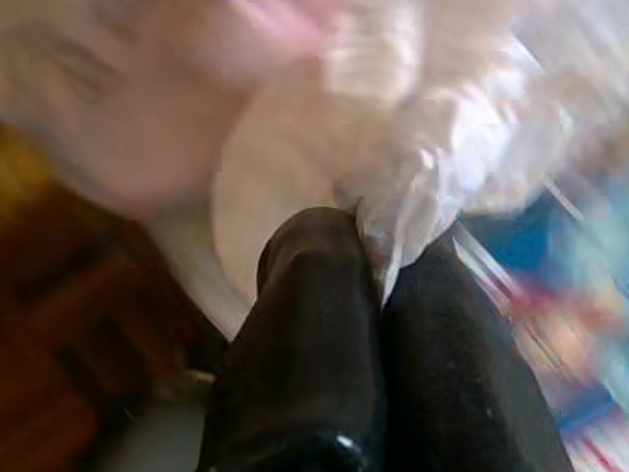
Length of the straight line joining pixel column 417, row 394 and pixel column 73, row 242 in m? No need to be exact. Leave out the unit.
0.90
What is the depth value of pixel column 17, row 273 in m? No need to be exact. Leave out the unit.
0.88
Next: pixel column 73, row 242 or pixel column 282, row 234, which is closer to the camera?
pixel column 282, row 234
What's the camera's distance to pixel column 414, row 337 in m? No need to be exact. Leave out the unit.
0.06
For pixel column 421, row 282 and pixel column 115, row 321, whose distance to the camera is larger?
pixel column 115, row 321
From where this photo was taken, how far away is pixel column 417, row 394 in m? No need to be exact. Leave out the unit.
0.06
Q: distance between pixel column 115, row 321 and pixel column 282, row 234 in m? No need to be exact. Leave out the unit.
0.88
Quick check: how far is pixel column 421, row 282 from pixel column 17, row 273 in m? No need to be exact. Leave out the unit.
0.93
